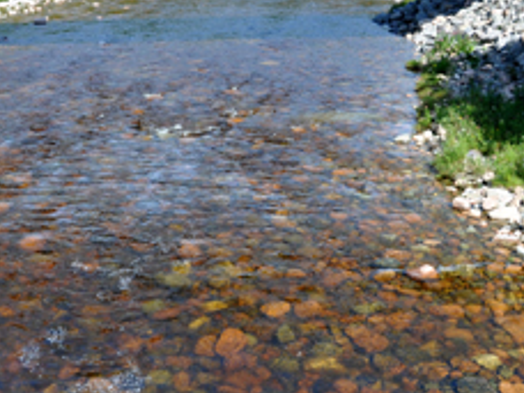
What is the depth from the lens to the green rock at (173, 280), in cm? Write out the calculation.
Edge pixels: (158, 276), (193, 283)
True size across the view: about 37.9 cm
Apparent size = sqrt((193 - 158)^2 + (283 - 276)^2) = 36 px
Focal length: about 690 px
Depth = focal length * true size / apparent size = 690 * 37.9 / 36 = 726.4 cm
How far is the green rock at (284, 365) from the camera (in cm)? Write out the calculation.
Edge pixels: (269, 365), (299, 365)
True size across the view: about 25.4 cm
Apparent size = 299 - 269 = 30 px
Depth = focal length * true size / apparent size = 690 * 25.4 / 30 = 584.2 cm
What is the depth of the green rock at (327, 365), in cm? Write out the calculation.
Edge pixels: (303, 366), (344, 367)
True size across the view: about 34.8 cm
Apparent size = sqrt((344 - 303)^2 + (367 - 366)^2) = 41 px
Depth = focal length * true size / apparent size = 690 * 34.8 / 41 = 585.7 cm
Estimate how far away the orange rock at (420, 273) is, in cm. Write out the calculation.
Edge pixels: (407, 275), (437, 269)
True size across the view: about 32.8 cm
Apparent size = sqrt((437 - 407)^2 + (275 - 269)^2) = 31 px
Depth = focal length * true size / apparent size = 690 * 32.8 / 31 = 730.1 cm
